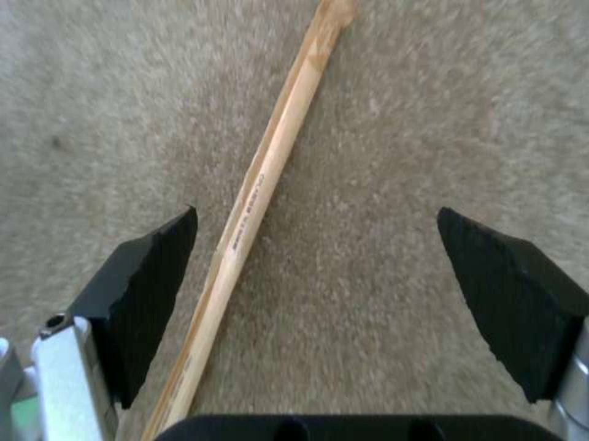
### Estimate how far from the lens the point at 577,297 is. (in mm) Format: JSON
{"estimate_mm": 72}

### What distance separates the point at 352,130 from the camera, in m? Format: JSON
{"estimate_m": 0.16}

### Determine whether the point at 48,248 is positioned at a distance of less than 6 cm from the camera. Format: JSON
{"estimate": false}

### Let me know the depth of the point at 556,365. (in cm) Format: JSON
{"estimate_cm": 7}

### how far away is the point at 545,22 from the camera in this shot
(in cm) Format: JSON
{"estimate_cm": 16}

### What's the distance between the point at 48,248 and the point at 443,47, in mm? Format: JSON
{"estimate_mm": 231}

